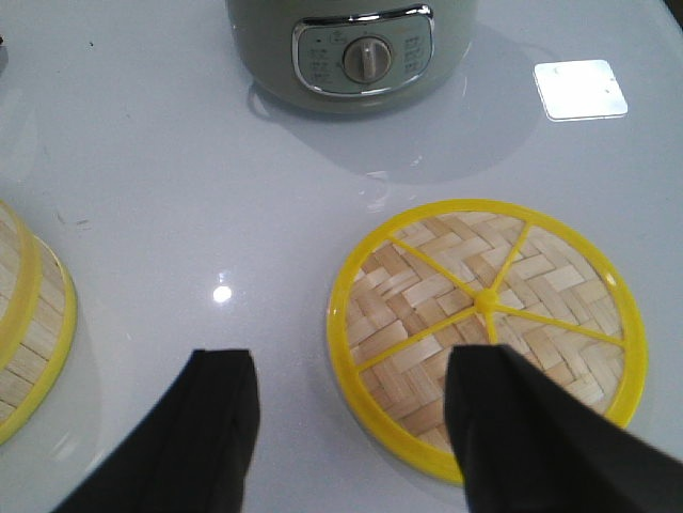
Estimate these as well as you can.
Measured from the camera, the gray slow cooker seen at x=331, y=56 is 0.441 m away.
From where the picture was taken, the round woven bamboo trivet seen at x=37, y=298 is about 0.374 m away.
